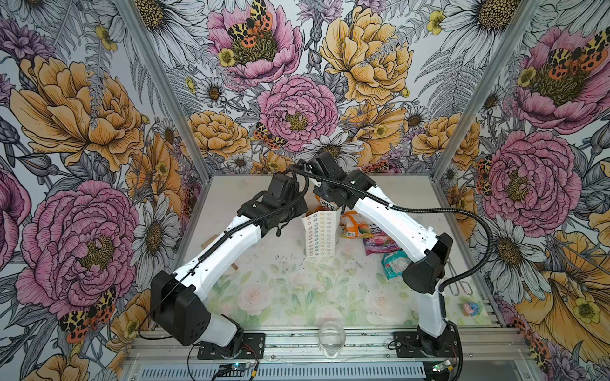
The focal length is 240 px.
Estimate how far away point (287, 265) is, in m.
0.926
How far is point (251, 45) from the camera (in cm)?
82.5
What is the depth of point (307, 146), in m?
1.136
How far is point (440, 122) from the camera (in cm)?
105.0
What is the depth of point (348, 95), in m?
0.957
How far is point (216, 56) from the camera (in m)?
0.849
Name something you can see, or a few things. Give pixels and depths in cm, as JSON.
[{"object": "clear glass bowl", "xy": [332, 335], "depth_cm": 78.9}, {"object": "small colourful toy", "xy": [471, 309], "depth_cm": 77.4}, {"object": "aluminium front rail", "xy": [376, 354], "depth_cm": 74.5}]
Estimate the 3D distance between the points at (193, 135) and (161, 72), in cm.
27.8
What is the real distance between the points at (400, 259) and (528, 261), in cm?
37.8
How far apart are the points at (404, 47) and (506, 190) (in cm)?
60.6
